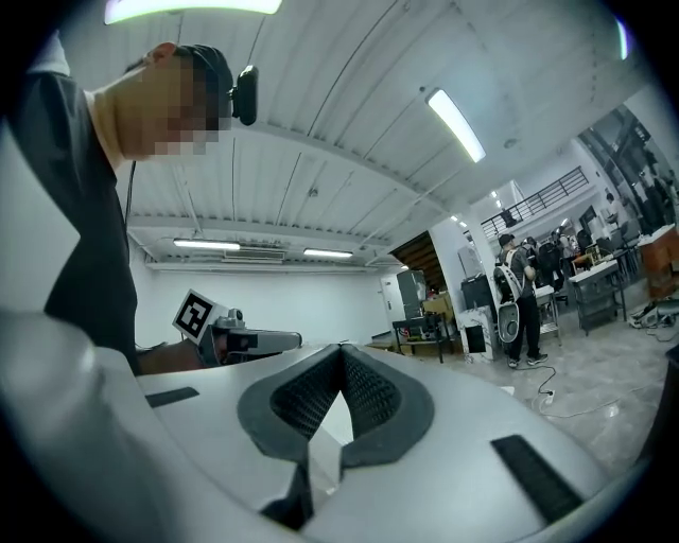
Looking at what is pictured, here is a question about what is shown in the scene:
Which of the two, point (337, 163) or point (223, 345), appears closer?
point (223, 345)

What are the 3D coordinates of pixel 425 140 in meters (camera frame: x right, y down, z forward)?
(1.057, -1.570, 1.529)

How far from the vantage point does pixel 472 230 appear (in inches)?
93.50

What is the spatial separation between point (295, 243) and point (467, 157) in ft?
12.002

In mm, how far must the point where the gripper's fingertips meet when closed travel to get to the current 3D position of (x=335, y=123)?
1917

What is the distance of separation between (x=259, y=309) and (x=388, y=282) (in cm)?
425.8

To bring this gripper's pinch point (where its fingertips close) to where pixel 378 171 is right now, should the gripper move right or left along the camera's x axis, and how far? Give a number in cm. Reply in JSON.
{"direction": "right", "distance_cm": 48.6}

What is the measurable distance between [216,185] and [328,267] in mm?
3363

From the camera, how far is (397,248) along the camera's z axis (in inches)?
177.79

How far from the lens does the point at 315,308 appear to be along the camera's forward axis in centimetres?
433.5

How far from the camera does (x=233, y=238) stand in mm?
2873

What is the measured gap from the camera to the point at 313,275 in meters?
4.666

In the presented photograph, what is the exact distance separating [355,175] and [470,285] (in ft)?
9.538

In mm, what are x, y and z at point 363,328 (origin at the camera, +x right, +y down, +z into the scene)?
(725, 1907, 4812)

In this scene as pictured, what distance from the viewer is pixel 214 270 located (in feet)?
10.938

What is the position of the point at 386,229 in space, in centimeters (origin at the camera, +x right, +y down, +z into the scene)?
(110.7, -90.6, 367.8)

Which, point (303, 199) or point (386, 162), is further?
point (303, 199)

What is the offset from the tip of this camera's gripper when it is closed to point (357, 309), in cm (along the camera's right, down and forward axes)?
(53.6, 126.4, 484.2)

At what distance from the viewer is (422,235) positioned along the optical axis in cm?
389.3

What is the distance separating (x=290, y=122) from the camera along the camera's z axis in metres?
1.202

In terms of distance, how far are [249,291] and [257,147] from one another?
3.267 metres

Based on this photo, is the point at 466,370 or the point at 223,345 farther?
the point at 466,370

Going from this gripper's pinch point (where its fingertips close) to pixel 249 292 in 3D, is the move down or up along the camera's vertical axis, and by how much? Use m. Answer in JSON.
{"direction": "down", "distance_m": 0.562}

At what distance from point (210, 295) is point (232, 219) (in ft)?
6.929

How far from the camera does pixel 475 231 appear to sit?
91.51 inches

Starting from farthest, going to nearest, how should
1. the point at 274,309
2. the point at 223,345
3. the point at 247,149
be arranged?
the point at 274,309
the point at 247,149
the point at 223,345

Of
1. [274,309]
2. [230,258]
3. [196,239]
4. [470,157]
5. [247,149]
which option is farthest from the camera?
[274,309]
